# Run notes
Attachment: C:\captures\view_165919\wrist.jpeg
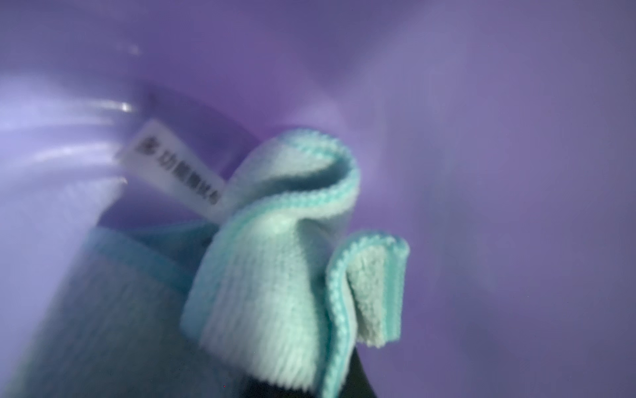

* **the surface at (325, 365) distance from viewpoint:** 6.7cm.
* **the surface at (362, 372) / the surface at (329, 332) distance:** 1.3cm.
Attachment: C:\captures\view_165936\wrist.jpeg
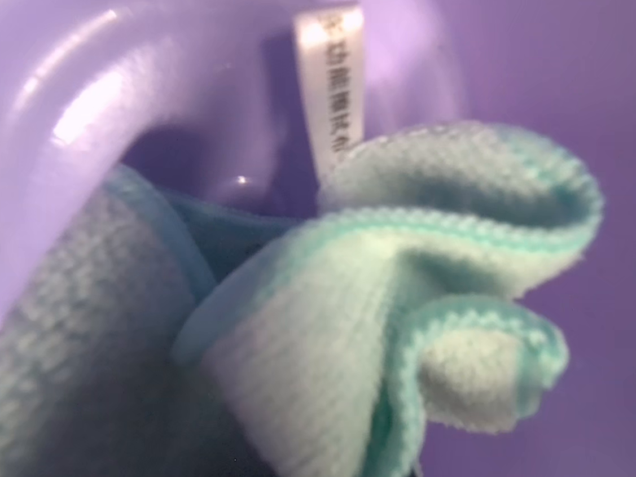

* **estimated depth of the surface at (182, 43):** 9.0cm.
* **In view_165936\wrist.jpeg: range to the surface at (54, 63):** 8.6cm.
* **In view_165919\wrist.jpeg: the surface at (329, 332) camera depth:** 6.9cm.
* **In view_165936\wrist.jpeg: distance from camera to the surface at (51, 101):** 8.9cm.
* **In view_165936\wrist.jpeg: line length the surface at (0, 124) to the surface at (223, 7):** 5.6cm.
